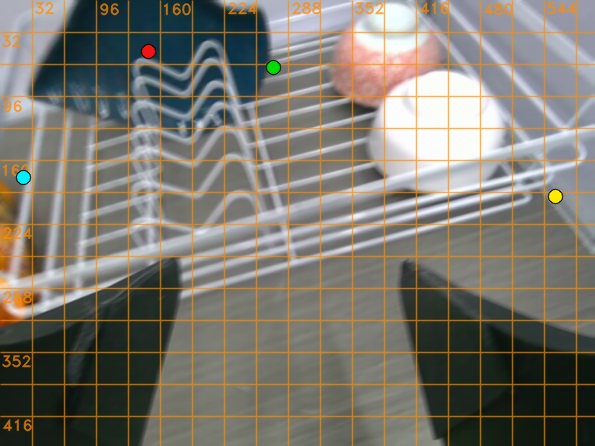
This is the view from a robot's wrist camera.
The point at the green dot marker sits 44.7 cm from the camera.
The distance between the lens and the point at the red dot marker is 33.4 cm.
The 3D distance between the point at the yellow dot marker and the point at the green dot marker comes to 32.1 cm.
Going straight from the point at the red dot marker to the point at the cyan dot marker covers 20.4 cm.
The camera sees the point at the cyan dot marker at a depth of 40.1 cm.
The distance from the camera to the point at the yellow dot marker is 31.8 cm.
